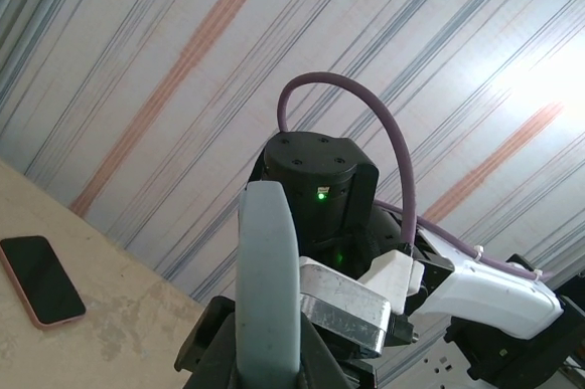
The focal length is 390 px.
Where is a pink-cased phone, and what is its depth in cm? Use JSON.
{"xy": [39, 278], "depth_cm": 53.8}
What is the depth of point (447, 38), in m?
0.639
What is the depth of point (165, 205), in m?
0.762
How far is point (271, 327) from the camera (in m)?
0.072
